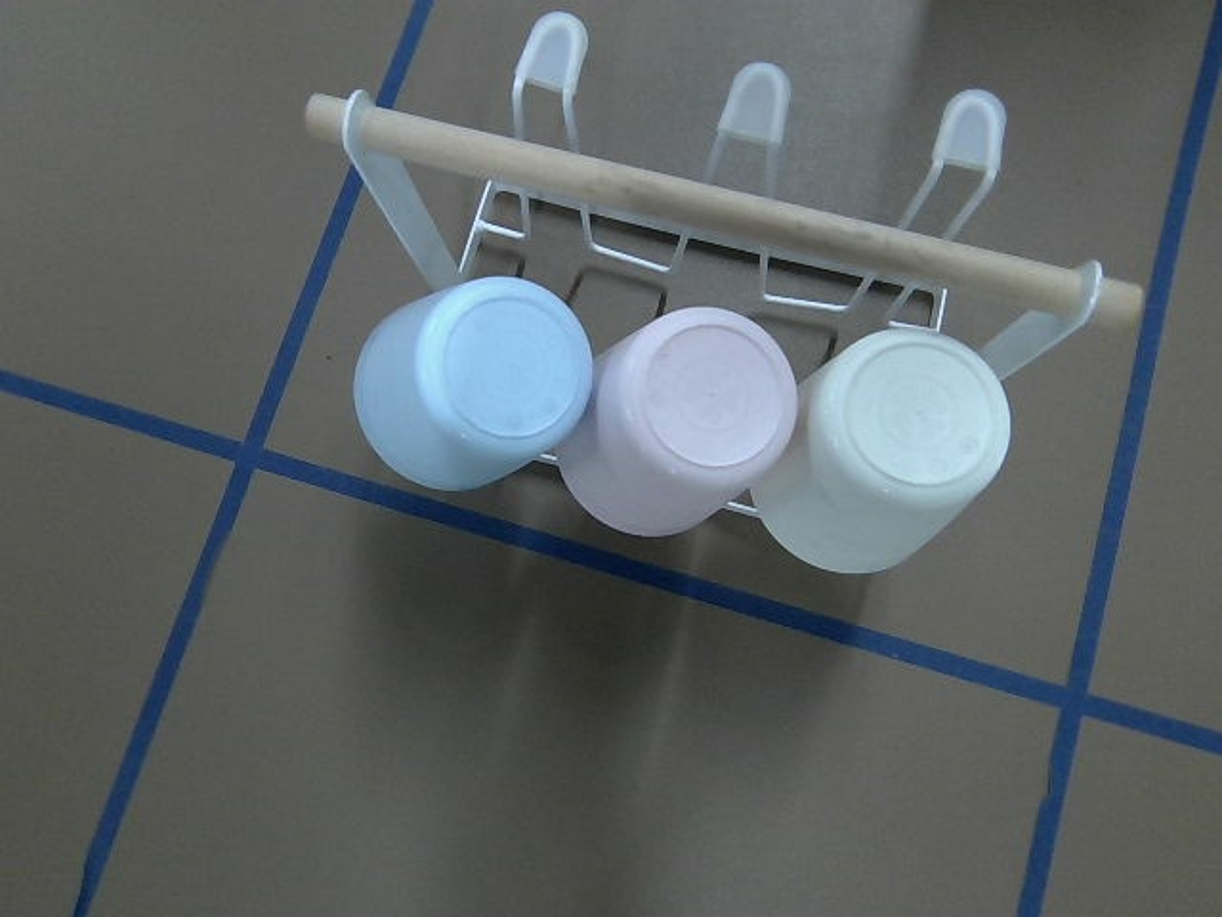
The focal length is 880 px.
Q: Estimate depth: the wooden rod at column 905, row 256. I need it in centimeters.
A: 25.2 cm
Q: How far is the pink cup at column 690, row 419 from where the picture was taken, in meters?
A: 0.262 m
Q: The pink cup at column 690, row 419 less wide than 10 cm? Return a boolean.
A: true
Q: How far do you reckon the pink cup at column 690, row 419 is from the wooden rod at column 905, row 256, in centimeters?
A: 7.7 cm
